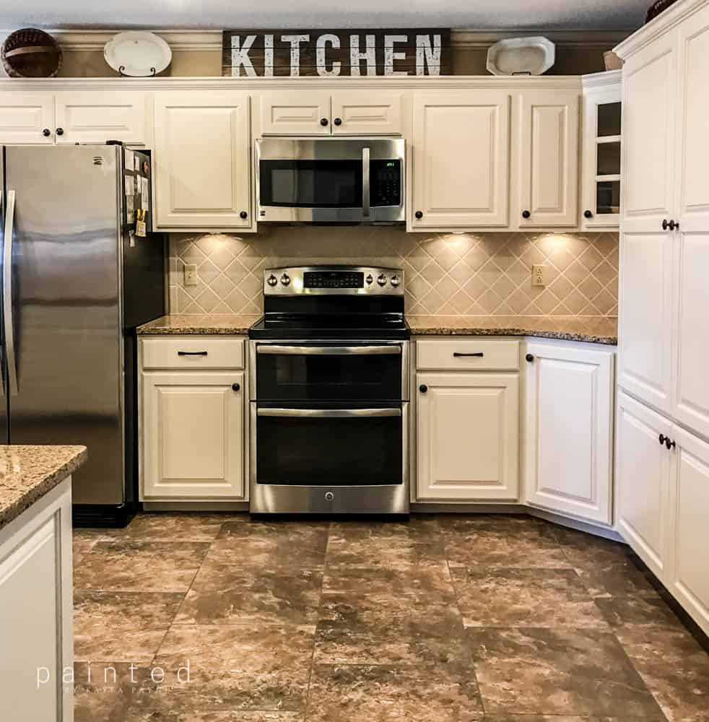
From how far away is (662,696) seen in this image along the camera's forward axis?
8.38 ft

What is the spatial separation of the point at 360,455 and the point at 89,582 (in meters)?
1.34

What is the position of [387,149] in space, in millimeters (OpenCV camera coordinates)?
(154, -996, 4266)

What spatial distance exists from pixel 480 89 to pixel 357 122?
61 centimetres

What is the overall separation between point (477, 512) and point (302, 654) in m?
1.70

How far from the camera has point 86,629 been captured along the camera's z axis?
3006 millimetres

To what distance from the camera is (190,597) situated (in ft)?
10.8

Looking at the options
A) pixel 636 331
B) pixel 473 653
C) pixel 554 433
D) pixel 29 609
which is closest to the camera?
pixel 29 609

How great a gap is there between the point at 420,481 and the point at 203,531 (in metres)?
1.03

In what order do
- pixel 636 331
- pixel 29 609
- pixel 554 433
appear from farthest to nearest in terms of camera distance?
pixel 554 433 → pixel 636 331 → pixel 29 609

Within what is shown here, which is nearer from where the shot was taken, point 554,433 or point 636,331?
point 636,331

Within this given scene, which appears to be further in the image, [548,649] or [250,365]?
[250,365]

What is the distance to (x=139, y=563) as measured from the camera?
3.65m

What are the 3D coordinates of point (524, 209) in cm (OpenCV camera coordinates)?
(82, -73, 436)

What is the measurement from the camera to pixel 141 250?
4.30 metres

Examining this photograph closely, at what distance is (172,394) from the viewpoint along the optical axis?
4.22m

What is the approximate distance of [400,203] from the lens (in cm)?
431

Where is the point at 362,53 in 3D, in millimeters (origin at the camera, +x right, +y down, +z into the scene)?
(42, -1538, 4543)

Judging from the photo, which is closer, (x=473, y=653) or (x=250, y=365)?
(x=473, y=653)

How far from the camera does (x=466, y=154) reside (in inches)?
171

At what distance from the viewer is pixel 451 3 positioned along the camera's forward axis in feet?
13.5

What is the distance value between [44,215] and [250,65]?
4.40ft

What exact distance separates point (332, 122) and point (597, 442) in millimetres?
1949
